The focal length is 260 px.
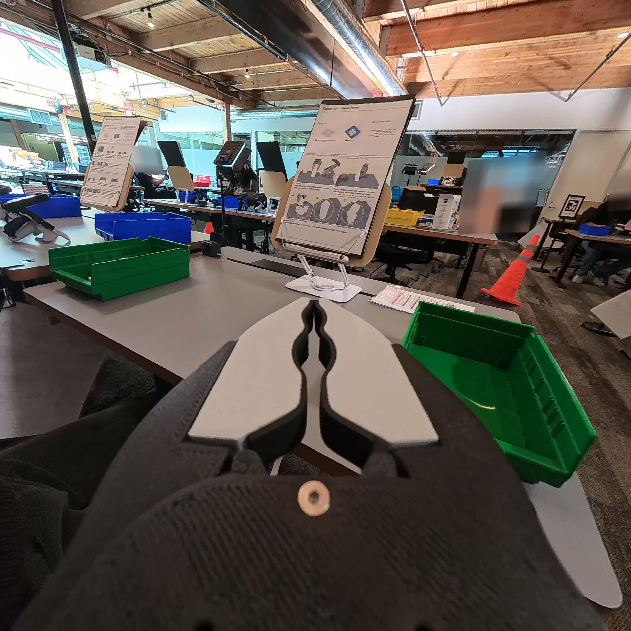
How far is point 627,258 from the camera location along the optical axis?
3.371 meters

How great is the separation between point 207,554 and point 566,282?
5.256 m

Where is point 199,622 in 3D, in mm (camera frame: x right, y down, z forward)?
(-16, 43, 37)

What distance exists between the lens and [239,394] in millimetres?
76

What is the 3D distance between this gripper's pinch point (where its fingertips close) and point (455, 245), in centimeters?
207.5

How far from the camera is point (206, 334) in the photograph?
1.907ft

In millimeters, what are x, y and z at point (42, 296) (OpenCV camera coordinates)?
(-699, -48, 678)

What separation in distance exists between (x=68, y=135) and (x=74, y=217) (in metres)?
5.493

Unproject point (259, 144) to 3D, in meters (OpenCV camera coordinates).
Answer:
(-0.465, -1.422, 2.196)

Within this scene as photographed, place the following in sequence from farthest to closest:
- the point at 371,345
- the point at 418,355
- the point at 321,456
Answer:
the point at 418,355, the point at 321,456, the point at 371,345

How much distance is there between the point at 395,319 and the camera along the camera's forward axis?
2.357ft

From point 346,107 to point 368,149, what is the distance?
0.577 ft

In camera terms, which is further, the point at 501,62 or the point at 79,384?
the point at 501,62

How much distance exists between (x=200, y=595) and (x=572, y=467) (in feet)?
1.327

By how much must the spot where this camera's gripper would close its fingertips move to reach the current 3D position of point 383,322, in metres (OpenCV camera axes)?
(0.178, 0.026, 0.550)

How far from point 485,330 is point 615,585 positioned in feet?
1.208

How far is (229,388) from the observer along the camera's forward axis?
0.255ft

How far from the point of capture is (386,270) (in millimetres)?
2590

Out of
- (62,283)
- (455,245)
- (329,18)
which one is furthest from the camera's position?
(329,18)

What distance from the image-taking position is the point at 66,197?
1.439 meters

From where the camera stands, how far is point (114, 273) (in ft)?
2.214

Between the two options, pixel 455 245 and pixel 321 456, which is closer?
pixel 321 456

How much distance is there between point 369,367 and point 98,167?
180.7cm

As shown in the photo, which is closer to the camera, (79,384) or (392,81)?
(79,384)

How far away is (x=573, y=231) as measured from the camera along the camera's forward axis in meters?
3.476

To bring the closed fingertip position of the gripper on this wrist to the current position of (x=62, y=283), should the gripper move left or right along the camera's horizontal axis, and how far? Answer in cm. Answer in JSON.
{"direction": "left", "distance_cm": 72.7}

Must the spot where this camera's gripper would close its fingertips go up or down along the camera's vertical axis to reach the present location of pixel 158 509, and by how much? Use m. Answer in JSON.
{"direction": "down", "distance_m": 0.043}
